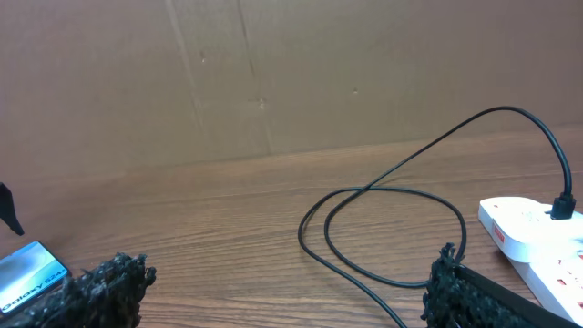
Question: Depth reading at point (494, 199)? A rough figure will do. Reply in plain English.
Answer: The image puts point (494, 199) at a depth of 351 millimeters.

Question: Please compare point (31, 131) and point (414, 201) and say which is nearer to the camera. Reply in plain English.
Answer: Of point (31, 131) and point (414, 201), the shallower in depth is point (414, 201).

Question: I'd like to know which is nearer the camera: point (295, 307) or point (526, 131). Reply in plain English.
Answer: Weighing point (295, 307) against point (526, 131) for camera distance, the nearer is point (295, 307).

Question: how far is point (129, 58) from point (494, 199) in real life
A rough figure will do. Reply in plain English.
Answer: The segment joining point (494, 199) and point (129, 58) has a length of 694 millimeters.

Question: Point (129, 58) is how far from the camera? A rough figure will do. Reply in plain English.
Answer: The scene depth at point (129, 58) is 620 millimeters.

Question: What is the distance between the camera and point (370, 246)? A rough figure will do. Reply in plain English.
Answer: As far as I can tell, point (370, 246) is 354 millimeters from the camera.

